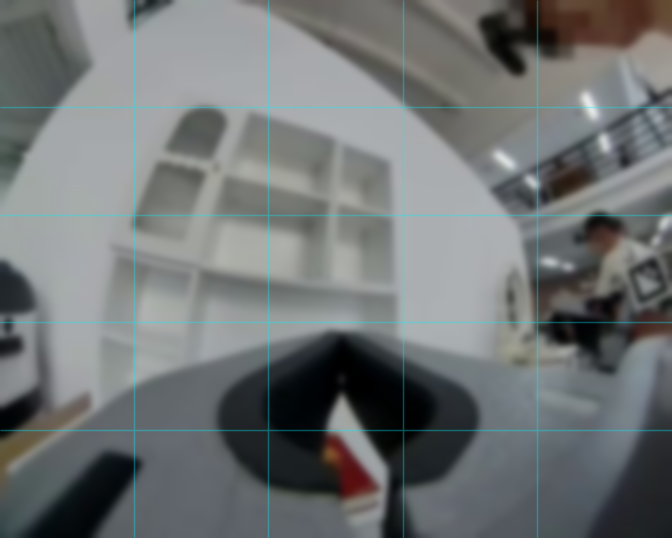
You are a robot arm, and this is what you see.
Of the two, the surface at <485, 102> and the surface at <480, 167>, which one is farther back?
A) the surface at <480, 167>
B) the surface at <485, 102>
A
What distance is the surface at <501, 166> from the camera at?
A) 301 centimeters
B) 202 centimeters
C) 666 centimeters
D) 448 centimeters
D
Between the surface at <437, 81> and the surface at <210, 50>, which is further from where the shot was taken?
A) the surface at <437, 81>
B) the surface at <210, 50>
A
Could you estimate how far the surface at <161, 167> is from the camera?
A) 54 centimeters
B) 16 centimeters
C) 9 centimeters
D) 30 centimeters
A
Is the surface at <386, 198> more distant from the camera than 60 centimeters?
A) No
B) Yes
B
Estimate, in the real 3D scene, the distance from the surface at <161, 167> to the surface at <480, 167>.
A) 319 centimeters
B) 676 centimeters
B
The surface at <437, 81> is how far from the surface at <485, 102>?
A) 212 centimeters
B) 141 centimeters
B
